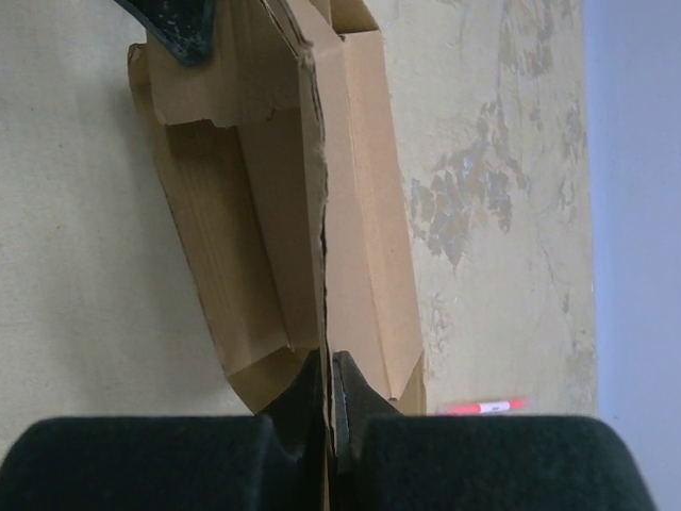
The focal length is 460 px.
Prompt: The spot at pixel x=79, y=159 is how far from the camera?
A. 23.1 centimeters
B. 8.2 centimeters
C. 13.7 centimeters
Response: A

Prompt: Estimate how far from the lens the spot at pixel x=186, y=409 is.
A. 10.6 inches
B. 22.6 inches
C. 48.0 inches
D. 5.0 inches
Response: A

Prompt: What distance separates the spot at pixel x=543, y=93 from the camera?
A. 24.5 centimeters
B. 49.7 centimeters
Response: B

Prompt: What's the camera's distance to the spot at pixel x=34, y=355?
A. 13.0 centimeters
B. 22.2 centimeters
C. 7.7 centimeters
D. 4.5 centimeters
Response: B

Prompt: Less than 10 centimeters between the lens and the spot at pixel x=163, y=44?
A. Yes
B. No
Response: B

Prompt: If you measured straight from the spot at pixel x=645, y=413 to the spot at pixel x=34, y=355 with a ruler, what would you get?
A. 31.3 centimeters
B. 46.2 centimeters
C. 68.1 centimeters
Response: C

